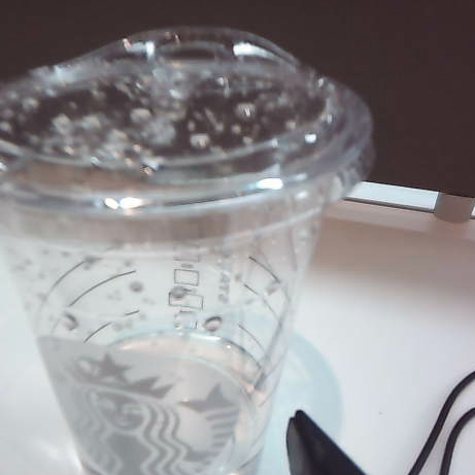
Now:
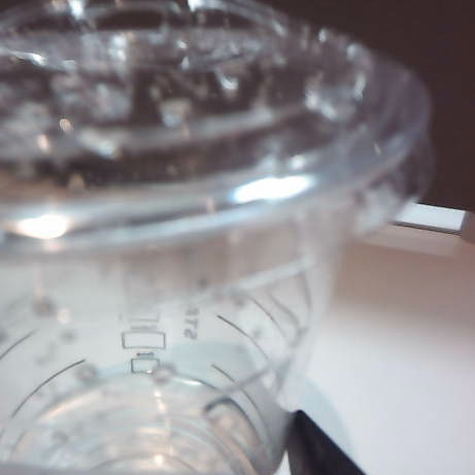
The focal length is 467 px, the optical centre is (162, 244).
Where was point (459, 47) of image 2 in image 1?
[428, 52]
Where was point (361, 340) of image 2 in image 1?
[346, 299]
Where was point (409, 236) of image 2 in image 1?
[390, 215]
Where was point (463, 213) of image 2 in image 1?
[436, 194]
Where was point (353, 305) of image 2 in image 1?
[340, 272]
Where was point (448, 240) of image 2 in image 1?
[424, 218]
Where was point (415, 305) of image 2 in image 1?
[392, 271]
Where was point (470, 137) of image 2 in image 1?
[439, 128]
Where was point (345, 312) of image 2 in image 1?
[333, 278]
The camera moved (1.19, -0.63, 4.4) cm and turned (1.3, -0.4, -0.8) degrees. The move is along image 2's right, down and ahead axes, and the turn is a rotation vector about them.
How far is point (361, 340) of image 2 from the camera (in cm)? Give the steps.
Match in image 1: (346, 299)
Lens distortion: small
With the camera's turn undone = (346, 299) rotated by (-1.3, 0.4, 0.8) degrees = (349, 313)
Parallax in y = 313 - 340 = -27 px
Pixels from centre = 313 - 244 = 69 px
Depth = (focal length * move down - pixels from centre * move ahead) / parallax = (467 * (-0.63) - 69 * 4.4) / (-27) = (-294.21 - 303.6) / (-27) = -597.81 / (-27) = 22.1 cm
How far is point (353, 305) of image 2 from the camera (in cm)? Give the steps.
Match in image 1: (340, 272)
Lens distortion: small
With the camera's turn undone = (340, 272) rotated by (-1.3, 0.4, 0.8) degrees = (344, 285)
Parallax in y = 285 - 305 = -20 px
Pixels from centre = 285 - 244 = 41 px
Depth = (focal length * move down - pixels from centre * move ahead) / parallax = (467 * (-0.63) - 41 * 4.4) / (-20) = (-294.21 - 180.4) / (-20) = -474.61 / (-20) = 23.7 cm
